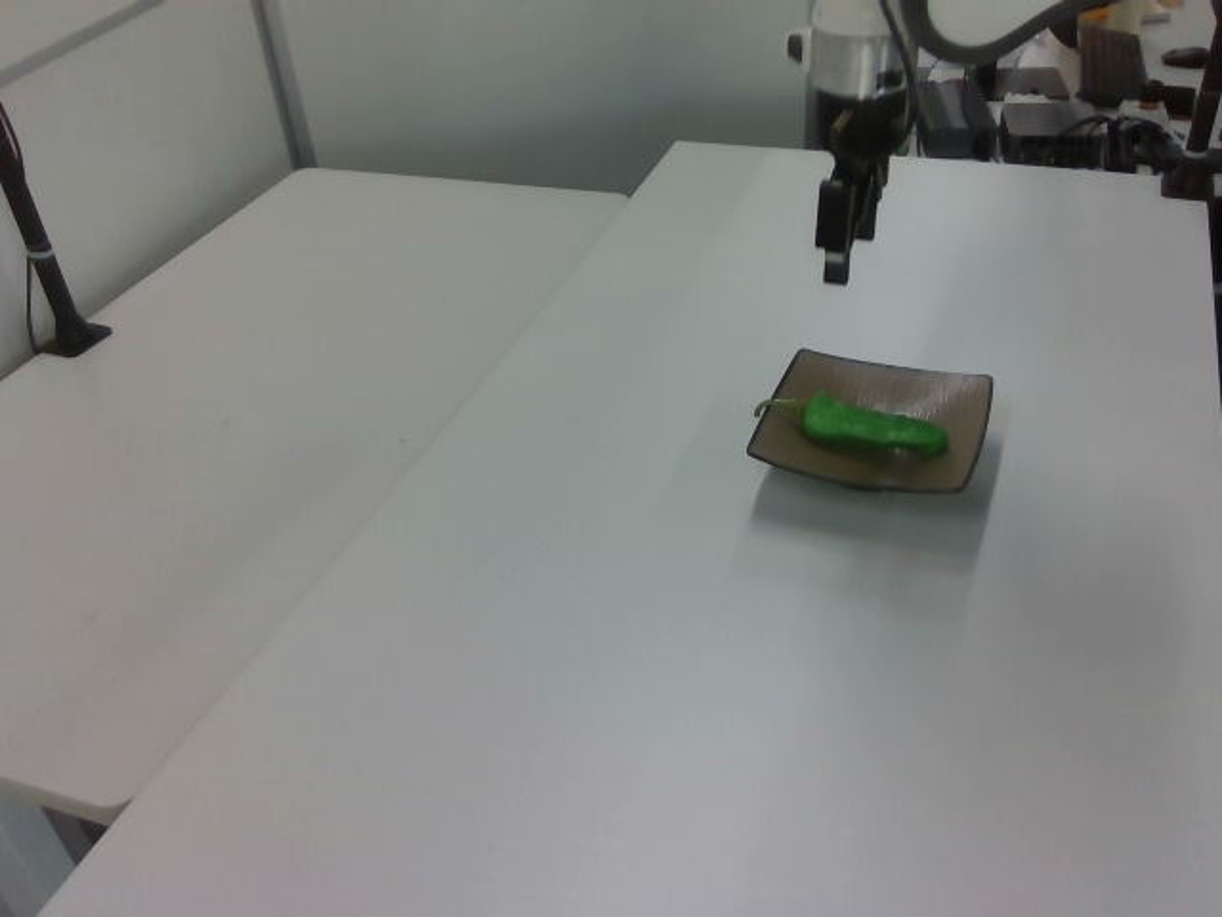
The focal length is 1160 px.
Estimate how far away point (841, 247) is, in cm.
99.9
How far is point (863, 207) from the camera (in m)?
1.014
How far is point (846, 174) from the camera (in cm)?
100.0
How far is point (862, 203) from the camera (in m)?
1.013
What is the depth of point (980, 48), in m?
0.822
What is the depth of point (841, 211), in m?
0.984
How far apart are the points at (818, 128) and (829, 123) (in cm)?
2.0
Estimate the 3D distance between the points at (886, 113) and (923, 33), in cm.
13.2
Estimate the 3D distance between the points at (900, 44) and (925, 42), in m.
0.088
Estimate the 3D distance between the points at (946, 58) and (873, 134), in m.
0.131
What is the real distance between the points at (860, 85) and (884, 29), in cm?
4.6
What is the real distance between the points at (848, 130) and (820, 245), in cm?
9.7
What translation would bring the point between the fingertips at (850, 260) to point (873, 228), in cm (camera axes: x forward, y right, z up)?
1.9, 2.6, 3.4
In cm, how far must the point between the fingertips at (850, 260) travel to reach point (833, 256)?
6.2
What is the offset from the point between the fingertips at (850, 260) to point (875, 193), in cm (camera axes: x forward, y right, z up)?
-1.1, 2.1, 6.0
